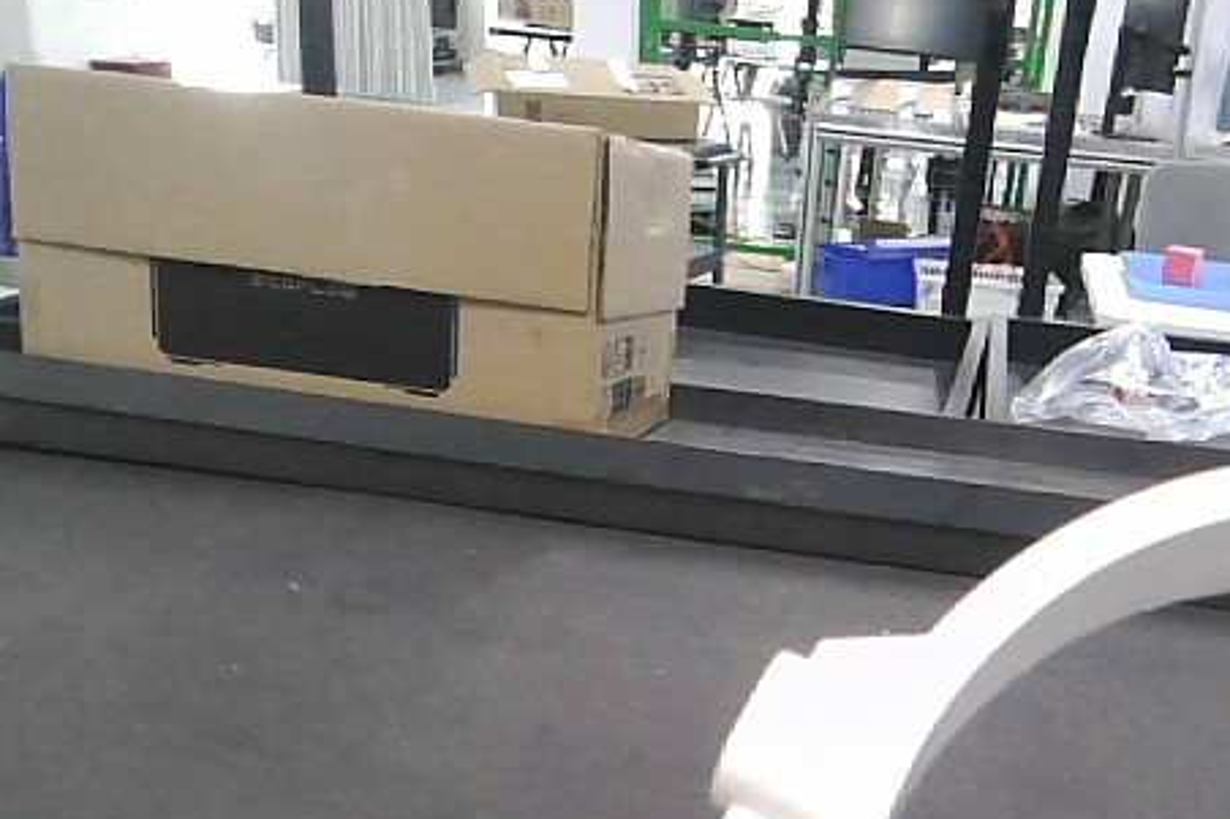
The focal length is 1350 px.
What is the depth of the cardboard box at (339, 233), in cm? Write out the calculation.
Actual span: about 21.9 cm
Edges: (320, 390), (356, 101)
Span in the image = sqrt((356 - 320)^2 + (390 - 101)^2) = 291 px
Distance = focal length * actual span / span in the image = 1350 * 21.9 / 291 = 101.6 cm
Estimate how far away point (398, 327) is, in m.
1.035
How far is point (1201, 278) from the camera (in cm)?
231.8
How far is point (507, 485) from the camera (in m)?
1.048
